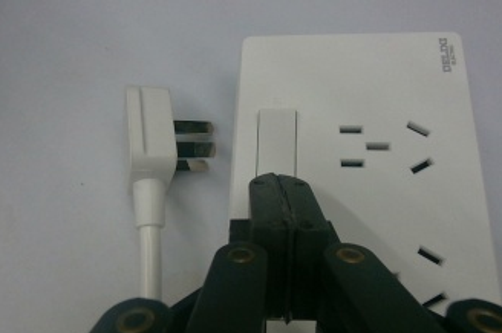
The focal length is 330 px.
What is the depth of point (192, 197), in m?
0.14
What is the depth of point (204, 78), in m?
0.16
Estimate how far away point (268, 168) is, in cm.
11.6
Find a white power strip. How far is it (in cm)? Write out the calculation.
Pixel: (383, 100)
Edge pixels: (232, 176), (481, 170)
Span in the image = √((481 − 232)² + (176 − 170)²) = 249 px
True span ≈ 8.3 cm
Distance from the camera = focal length × true span ÷ span in the image = 330 × 8.3 ÷ 249 = 11.0 cm
